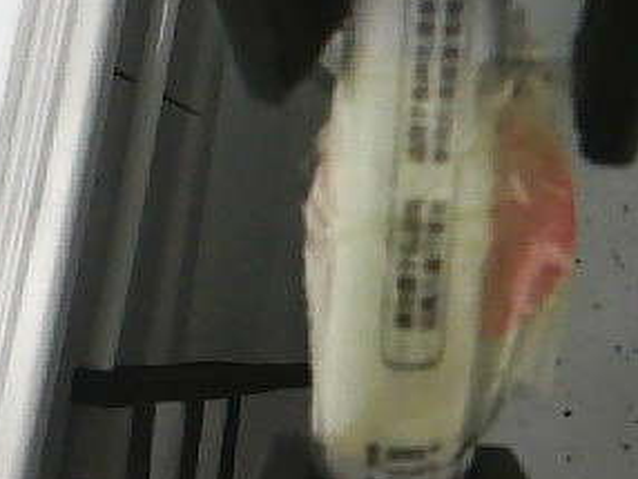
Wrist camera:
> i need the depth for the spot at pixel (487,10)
About 10.0 centimetres from the camera.
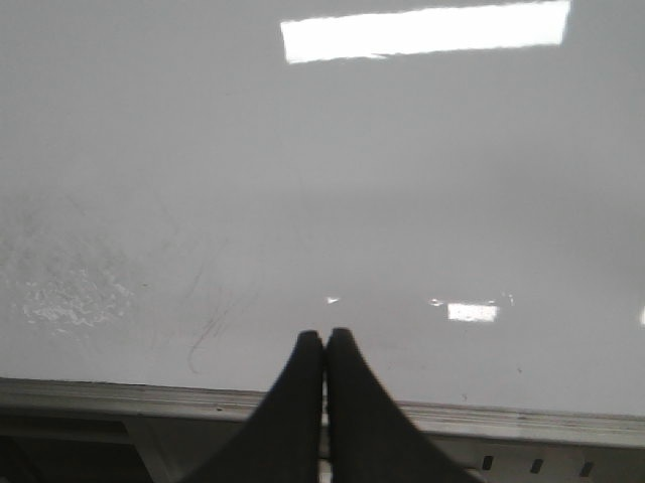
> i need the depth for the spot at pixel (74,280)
About 35.5 centimetres from the camera.
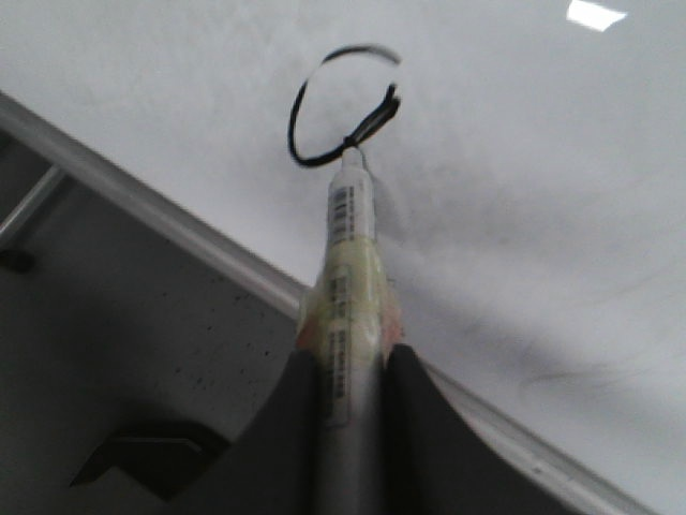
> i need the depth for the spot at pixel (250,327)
About 108.8 centimetres from the camera.
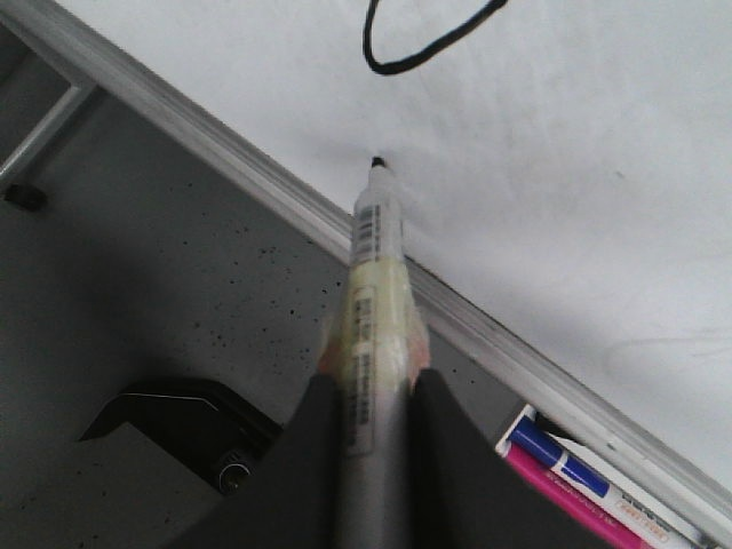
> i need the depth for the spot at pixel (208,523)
About 6.5 centimetres from the camera.
